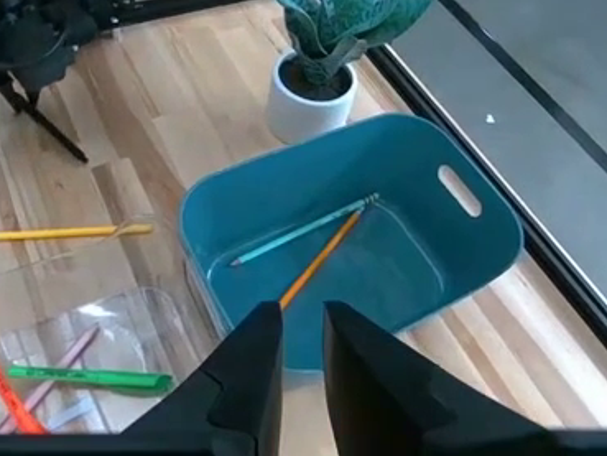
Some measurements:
(1) Between point <336, 180> and point <596, 150>, what's the distance? Report lengths in centimetres.
Solution: It's about 184.2 centimeters.
(2) Is point <336, 180> further away from the camera than point <596, 150>? (yes/no)
Solution: No.
(3) Checking: how far is point <255, 206> from point <37, 68>? Report lengths in centimetres.
Solution: They're about 24.5 centimeters apart.
(4) What's the z-distance of point <522, 65> from the camera? Report lengths in centimetres.
Solution: It's 226.8 centimeters away.
(5) I'm wondering how far point <389, 152> is from point <522, 65>. Report lengths in centimetres.
Solution: About 197.7 centimeters apart.
